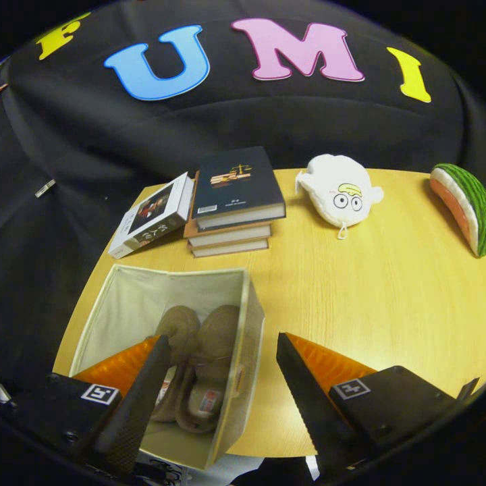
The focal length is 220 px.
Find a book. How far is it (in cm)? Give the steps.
Pixel: (237, 193)
Endpoints: (195, 193), (276, 181)
Apparent span = √((276 - 195)² + (193 - 181)²) = 82 px
Real span ≈ 16.6 cm
Distance = focal length × real span / apparent span = 220 × 16.6 / 82 = 44.5 cm
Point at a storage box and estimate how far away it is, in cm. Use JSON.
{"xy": [141, 291], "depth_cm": 32.7}
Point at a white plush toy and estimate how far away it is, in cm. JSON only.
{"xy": [336, 181], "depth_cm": 38.9}
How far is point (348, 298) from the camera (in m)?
0.33
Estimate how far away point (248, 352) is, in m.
0.22
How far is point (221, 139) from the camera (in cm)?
63.1
